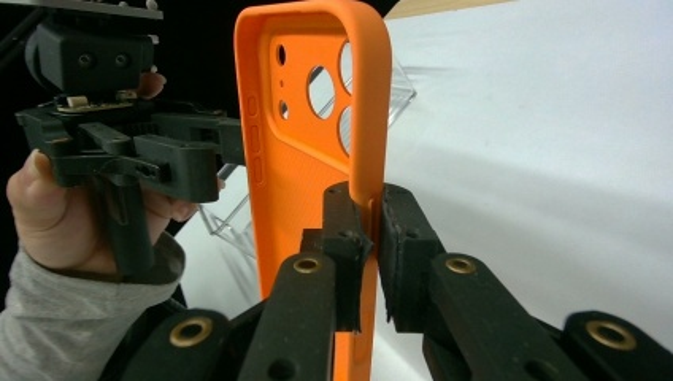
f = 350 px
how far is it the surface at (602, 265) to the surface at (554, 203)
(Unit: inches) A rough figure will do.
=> approx. 2 in
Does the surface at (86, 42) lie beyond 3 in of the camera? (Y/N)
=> Y
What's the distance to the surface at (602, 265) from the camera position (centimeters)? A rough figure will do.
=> approx. 18 cm
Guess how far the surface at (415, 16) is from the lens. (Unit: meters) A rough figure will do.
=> approx. 0.50 m
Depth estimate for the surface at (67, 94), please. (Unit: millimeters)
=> approx. 192 mm
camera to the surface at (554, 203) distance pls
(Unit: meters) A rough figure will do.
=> approx. 0.22 m
